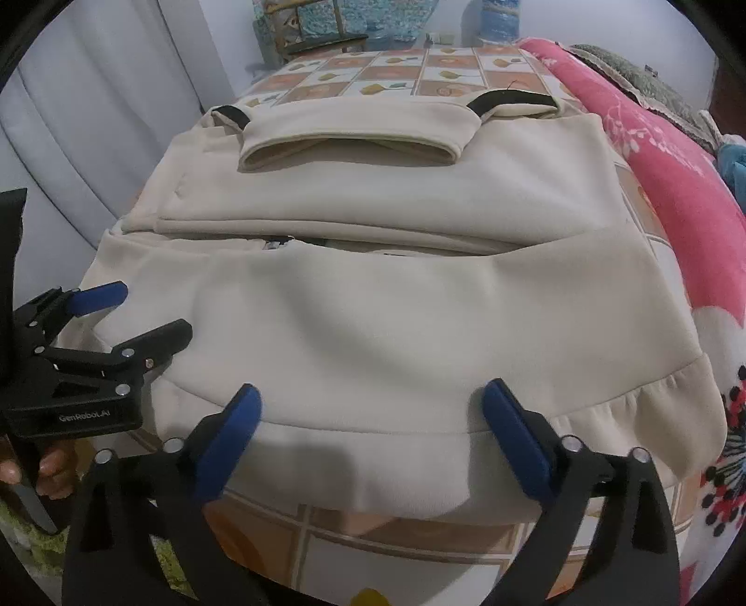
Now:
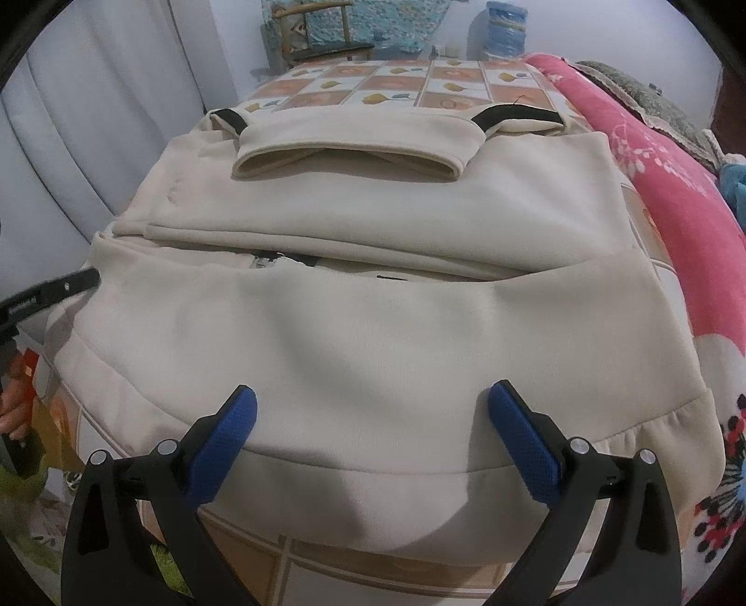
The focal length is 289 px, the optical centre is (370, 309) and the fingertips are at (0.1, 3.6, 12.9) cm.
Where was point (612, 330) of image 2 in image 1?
[609, 300]
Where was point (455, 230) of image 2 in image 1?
[455, 209]
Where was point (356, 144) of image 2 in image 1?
[357, 133]
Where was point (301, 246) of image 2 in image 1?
[310, 230]
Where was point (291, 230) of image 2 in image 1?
[299, 215]
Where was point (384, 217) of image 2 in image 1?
[387, 200]
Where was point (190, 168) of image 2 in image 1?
[195, 163]
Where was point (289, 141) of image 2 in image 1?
[292, 133]
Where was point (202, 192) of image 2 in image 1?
[208, 185]
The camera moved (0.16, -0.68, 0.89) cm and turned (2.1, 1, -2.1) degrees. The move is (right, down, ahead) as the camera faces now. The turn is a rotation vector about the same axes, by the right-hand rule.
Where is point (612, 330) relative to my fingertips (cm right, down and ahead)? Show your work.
Same point in image 1: (609, 300)
Lens distortion: too large to triangulate
Depth ~ 9.8 cm
Right of the camera ~ 11.2 cm
Down from the camera ~ 1.0 cm
Offset = (right, down, depth) - fingertips = (11.2, 1.0, 9.8) - (0.1, 3.6, 12.9) = (11.1, -2.6, -3.1) cm
Between the fingers? no
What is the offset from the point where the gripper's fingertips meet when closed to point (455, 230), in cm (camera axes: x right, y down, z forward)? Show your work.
Same point in image 1: (455, 209)
Lens distortion: small
Without the rotation = (455, 209) rotated by (-2.1, -1, 2.1) degrees = (452, 224)
Shift in y = 224 - 230 = -6 px, too small to triangulate
Depth ~ 13.6 cm
Right of the camera ~ 4.2 cm
Down from the camera ~ -4.0 cm
Offset = (right, down, depth) - fingertips = (4.2, -4.0, 13.6) - (0.1, 3.6, 12.9) = (4.1, -7.6, 0.7) cm
Between the fingers? no
